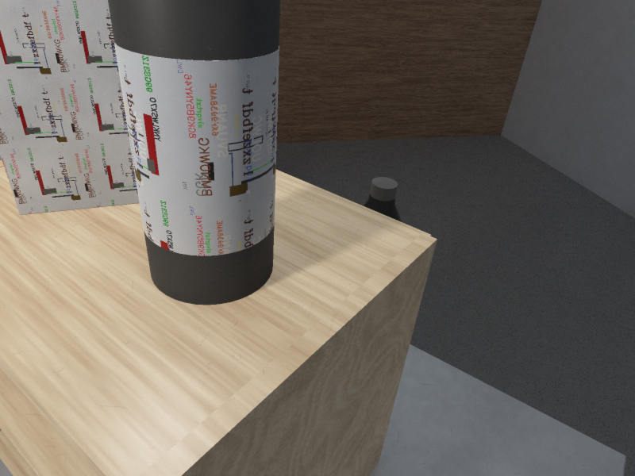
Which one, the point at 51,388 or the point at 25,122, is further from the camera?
the point at 25,122

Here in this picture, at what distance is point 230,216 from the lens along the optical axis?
27.3 centimetres

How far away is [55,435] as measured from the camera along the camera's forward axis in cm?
38.9

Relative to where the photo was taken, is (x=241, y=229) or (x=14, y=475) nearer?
(x=241, y=229)

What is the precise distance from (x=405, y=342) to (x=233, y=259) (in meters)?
0.224

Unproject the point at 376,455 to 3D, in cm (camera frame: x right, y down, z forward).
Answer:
(7.1, 26.0, 55.0)

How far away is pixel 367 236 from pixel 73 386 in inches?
9.39

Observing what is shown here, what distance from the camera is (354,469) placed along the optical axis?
1.587 feet

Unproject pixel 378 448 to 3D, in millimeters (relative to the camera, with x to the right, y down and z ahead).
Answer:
(71, 247, 541)

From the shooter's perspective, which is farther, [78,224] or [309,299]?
[78,224]

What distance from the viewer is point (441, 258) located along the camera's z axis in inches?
102.72

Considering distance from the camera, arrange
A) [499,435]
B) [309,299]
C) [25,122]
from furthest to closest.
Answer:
1. [499,435]
2. [25,122]
3. [309,299]

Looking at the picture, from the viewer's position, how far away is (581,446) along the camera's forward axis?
0.616 m

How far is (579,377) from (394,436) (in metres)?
1.704

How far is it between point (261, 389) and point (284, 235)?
155 millimetres

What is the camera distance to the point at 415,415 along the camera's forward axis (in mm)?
637

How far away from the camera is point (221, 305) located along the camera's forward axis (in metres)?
0.305

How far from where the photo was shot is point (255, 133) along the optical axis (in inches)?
10.10

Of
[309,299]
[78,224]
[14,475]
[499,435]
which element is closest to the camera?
[309,299]

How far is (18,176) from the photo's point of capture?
0.360 m

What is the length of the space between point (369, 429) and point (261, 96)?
0.358m

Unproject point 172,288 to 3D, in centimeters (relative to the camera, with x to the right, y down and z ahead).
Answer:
(-9.5, 3.3, 30.2)

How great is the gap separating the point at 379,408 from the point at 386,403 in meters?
0.019
